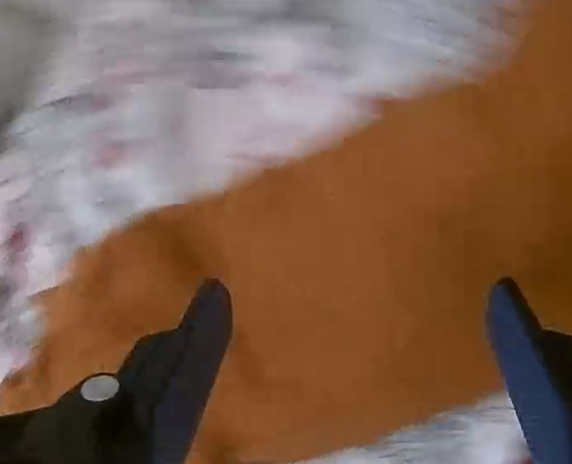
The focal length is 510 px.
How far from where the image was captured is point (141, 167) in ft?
0.80

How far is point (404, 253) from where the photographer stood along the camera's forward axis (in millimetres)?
157

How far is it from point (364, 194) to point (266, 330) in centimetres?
6.7

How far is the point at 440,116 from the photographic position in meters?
0.15

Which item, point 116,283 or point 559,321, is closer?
point 559,321

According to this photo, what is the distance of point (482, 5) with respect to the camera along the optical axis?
5.51 inches

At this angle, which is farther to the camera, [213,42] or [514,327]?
[213,42]

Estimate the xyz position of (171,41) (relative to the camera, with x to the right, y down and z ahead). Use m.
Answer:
(-0.054, -0.084, 0.214)

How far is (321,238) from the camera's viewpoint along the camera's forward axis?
0.18m

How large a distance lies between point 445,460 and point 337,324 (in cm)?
6.0

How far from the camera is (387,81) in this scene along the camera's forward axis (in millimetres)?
165

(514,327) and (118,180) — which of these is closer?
(514,327)

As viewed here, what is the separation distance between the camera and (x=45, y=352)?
0.28m

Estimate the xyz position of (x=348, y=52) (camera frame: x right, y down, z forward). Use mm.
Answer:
(22, -65, 176)

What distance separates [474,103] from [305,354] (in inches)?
4.16

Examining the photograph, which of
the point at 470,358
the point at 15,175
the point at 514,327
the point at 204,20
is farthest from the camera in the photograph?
the point at 15,175

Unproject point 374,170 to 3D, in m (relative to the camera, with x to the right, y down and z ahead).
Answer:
(0.029, -0.020, 0.165)

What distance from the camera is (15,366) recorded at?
35.5 centimetres

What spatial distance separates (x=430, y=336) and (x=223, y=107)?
0.13m

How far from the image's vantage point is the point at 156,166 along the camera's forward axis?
0.768ft

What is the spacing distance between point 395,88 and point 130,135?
145 millimetres

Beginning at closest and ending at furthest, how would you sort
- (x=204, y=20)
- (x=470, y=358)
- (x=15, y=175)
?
(x=470, y=358), (x=204, y=20), (x=15, y=175)

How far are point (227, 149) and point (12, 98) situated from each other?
0.73 metres
